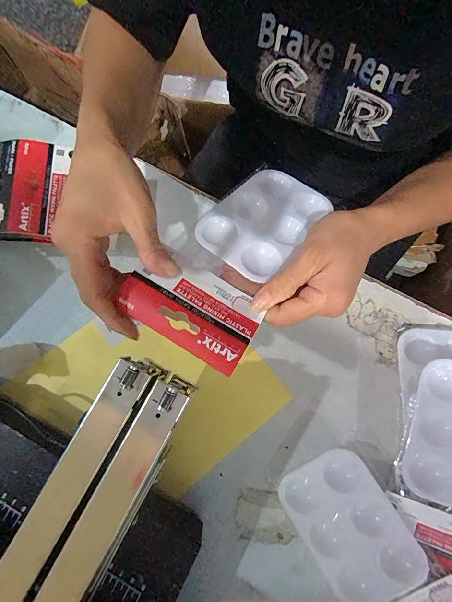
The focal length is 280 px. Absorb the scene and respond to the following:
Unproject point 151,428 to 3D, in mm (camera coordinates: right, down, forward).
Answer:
(-48, 82, 178)

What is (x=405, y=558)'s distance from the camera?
0.232m

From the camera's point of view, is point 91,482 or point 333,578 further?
point 333,578

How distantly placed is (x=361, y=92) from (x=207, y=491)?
371 millimetres

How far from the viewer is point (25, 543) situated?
16.8 cm

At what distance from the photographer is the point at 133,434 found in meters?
0.177

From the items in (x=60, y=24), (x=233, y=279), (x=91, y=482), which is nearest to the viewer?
(x=91, y=482)

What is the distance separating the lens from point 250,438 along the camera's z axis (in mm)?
280

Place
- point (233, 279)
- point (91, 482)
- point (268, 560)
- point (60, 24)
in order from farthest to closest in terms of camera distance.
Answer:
point (60, 24) > point (268, 560) > point (233, 279) > point (91, 482)

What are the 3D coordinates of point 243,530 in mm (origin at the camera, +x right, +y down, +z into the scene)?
(17, 217, 260)

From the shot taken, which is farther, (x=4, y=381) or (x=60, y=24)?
(x=60, y=24)

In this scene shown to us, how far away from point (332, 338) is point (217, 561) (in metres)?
0.240

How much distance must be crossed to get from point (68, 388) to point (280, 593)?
27.9cm

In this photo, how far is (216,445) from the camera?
277mm

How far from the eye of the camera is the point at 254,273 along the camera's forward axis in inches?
8.73

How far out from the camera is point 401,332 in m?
0.302

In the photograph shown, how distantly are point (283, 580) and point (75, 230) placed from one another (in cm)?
34.0

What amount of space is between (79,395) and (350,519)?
28.4cm

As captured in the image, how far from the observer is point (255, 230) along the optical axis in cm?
24.1

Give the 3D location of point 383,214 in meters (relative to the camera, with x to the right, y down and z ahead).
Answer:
(0.116, -0.064, 0.205)

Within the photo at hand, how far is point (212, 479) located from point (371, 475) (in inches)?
5.77

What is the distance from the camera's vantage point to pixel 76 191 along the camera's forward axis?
0.567 feet

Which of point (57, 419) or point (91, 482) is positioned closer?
point (91, 482)
